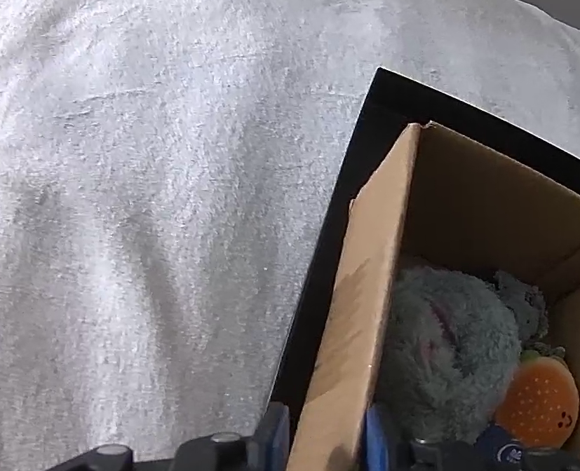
> Estimate the camera's range to the grey plush near (442, 357). Write numbers in words.
twenty centimetres
> Estimate the distance from the camera to pixel (116, 312). Write numbers in words.
twenty-five centimetres
> Measure how far the grey plush near (442, 357) and the white blanket near (57, 140) are from each other. Write numbers in words.
twenty-six centimetres
> How far into the scene is pixel (430, 48), counting from the camera? Write numbers in words.
forty-six centimetres
> Please report the distance between the lens and the white blanket near (57, 140). Write numbers in words.
thirty centimetres
> At what distance from the camera does pixel (11, 194) appear? Write numbers in words.
twenty-eight centimetres
> From the viewpoint of this shot, is pixel (456, 110) under 10 centimetres away?
no
> How long would a straight line from pixel (116, 312) to pixel (430, 141) be? Write numbers in words.
seventeen centimetres
